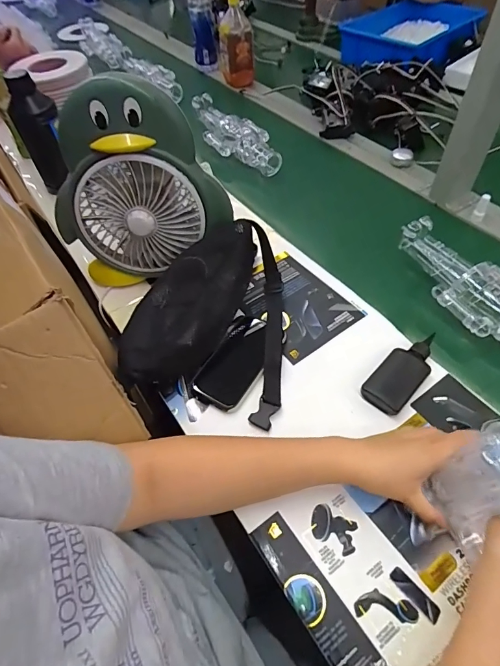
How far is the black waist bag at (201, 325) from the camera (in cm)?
55.5
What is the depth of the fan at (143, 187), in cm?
57.7
